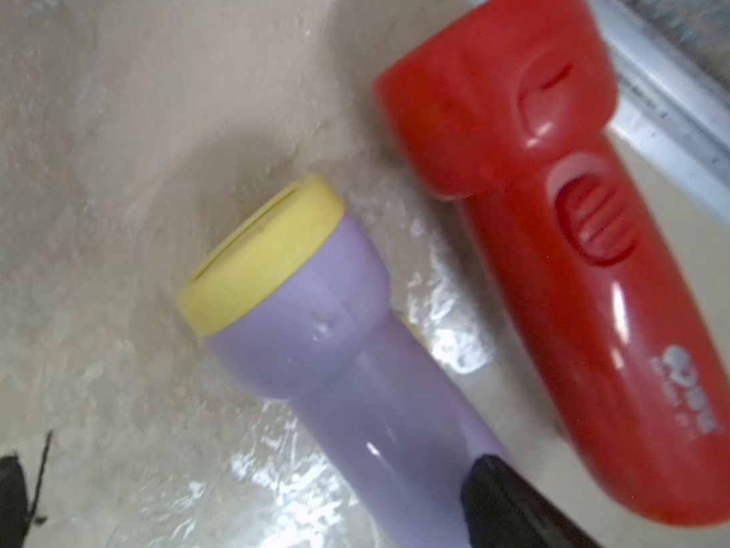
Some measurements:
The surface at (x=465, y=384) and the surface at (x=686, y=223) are 7.7 cm apart.
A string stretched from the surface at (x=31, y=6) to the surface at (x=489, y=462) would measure 15.9 cm.
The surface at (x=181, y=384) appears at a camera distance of 13.0 cm.
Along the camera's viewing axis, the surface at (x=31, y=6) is 10.6 cm out.
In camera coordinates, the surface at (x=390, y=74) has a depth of 10.4 cm.
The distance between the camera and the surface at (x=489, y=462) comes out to 10.5 cm.
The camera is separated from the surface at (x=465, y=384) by 14.9 cm.
